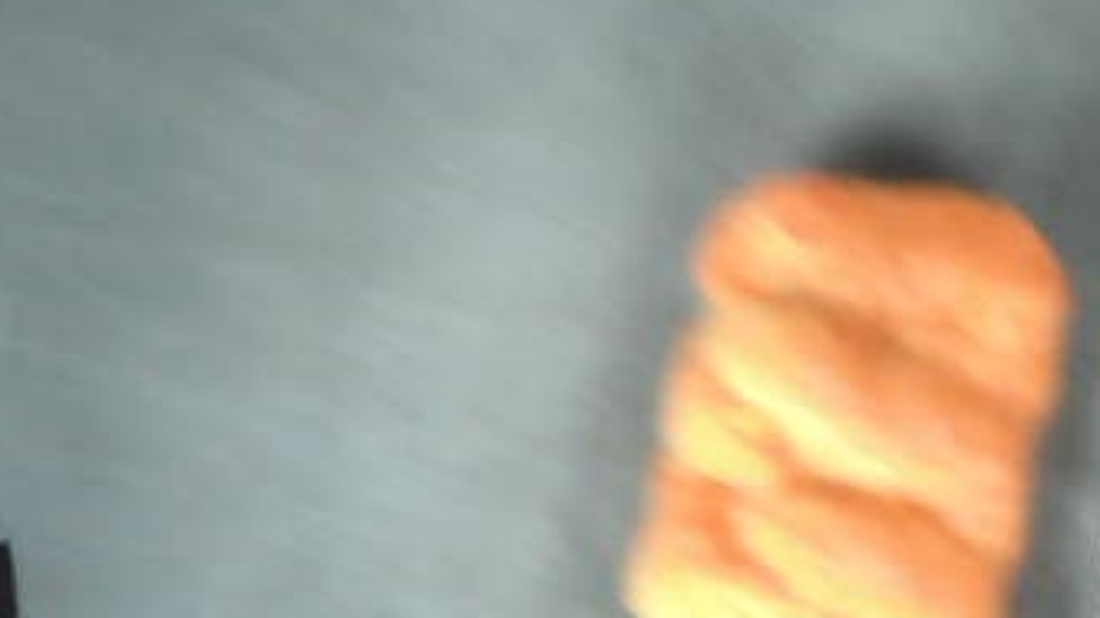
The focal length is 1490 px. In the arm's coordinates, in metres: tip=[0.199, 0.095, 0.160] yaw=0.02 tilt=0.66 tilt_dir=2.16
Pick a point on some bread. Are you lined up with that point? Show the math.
Bread: at (837, 537)
Where the gripper would land, going straight down: (829, 535)
Offset right in the picture ≈ 0.001 m
Offset up in the picture ≈ -0.001 m
Picture right, in the arm's axes = (cos(yaw), sin(yaw)) = (cos(0.02), sin(0.02)) = (1.000, 0.020)
Picture up, in the arm's axes = (-sin(yaw), cos(yaw)) = (-0.020, 1.000)
Move = offset right × picture right + offset up × picture up = 0.001 × (1.000, 0.020) + (-0.001) × (-0.020, 1.000) = (0.001, -0.001) m
Goal = tip + move = (0.199, 0.095) + (0.001, -0.001) = (0.200, 0.094) m
Distance to move = √(0.001² + (-0.001)²) = 0.001 m
Lined up (within 0.02 m)? 0.001 < 0.02, so yes
